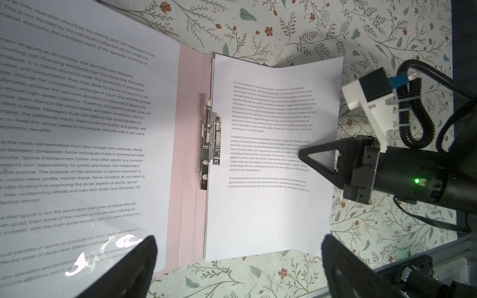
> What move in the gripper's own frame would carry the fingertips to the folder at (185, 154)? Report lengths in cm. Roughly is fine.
8 left, 3 down, 16 forward
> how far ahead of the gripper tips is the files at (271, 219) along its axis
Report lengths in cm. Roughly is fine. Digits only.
15
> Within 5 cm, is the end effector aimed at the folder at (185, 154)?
no
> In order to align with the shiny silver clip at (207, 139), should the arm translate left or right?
left
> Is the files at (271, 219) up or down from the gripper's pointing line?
down
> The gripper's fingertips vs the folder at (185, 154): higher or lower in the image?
lower
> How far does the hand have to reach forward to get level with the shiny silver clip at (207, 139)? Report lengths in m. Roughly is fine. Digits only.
0.18
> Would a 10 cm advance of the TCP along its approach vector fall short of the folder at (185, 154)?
yes
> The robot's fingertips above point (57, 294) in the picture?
yes
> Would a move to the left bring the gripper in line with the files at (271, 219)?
no
